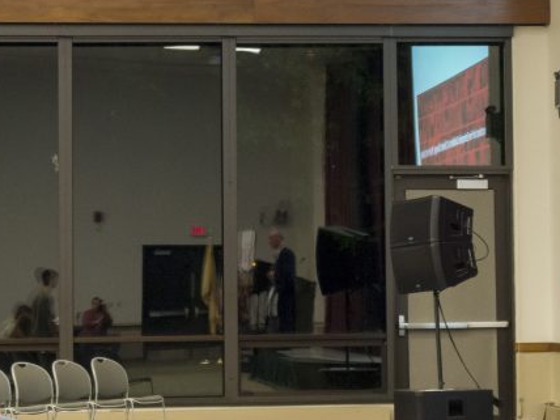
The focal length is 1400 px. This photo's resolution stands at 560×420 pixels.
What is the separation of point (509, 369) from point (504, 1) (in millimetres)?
2797

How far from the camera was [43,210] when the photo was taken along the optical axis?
10947 millimetres

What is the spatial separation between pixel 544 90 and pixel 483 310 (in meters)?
1.74

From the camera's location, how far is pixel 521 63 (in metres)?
10.9

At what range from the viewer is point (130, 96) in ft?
36.3

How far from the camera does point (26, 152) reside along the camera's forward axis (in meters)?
11.0

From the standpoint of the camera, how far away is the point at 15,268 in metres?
10.8

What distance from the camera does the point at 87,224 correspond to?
10.9 m

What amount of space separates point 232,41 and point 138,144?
1.13 metres

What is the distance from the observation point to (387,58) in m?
10.8

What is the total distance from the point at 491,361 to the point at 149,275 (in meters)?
2.72

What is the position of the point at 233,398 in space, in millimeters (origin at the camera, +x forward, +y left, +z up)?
(10575, 352, -1428)

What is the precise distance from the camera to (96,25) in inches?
417

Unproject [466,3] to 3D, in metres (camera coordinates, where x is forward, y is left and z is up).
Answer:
(10.75, -1.41, 1.56)

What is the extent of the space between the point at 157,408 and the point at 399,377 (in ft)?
6.08

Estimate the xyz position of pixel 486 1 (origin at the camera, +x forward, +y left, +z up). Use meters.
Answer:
(10.76, -1.56, 1.57)

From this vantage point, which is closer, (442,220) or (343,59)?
(442,220)

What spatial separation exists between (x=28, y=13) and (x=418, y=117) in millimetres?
3040

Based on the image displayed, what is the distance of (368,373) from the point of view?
10.8m
